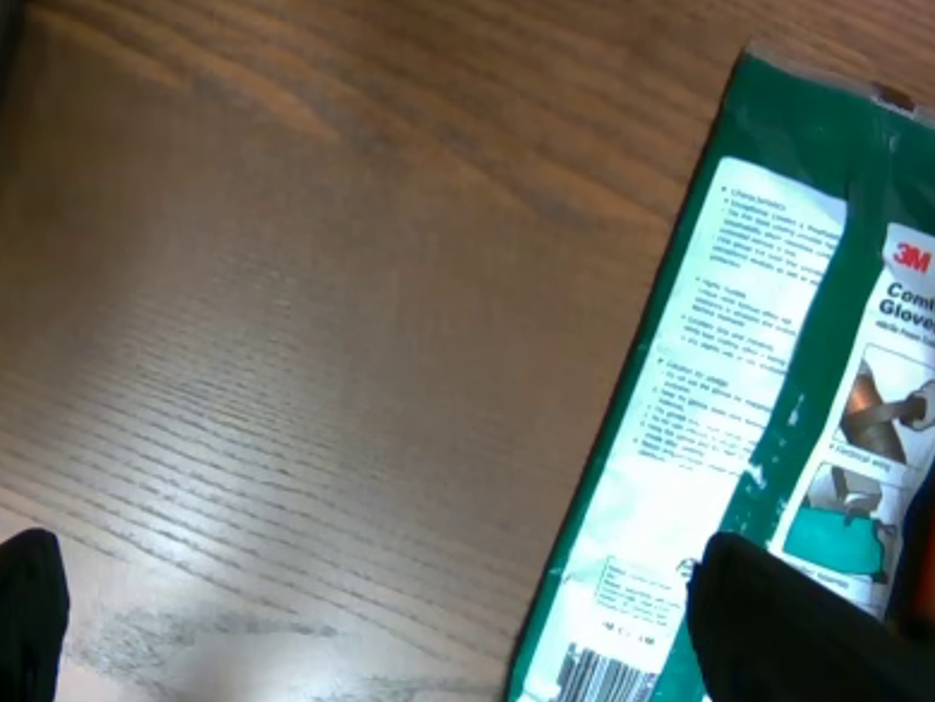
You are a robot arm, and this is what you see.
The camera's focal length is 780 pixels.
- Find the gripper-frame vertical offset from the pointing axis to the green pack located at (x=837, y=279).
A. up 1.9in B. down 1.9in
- B. down 1.9in
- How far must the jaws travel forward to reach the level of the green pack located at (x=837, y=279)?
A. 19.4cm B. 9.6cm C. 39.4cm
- A. 19.4cm
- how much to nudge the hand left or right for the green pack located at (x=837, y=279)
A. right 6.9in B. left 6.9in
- A. right 6.9in
